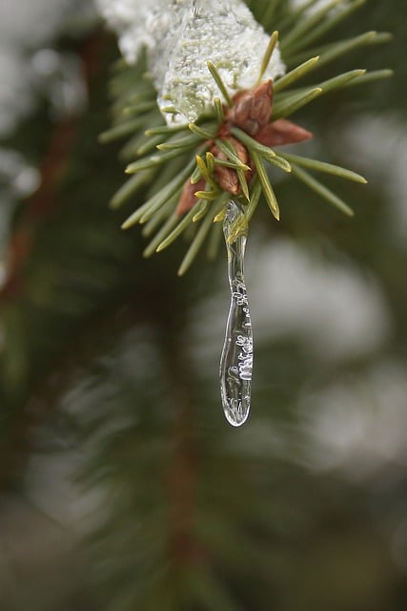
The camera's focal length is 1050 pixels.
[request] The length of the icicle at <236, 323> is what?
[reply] 1.5 inches
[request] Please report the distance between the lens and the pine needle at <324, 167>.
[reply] 6.2 inches
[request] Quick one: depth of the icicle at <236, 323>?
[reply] 6.9 inches
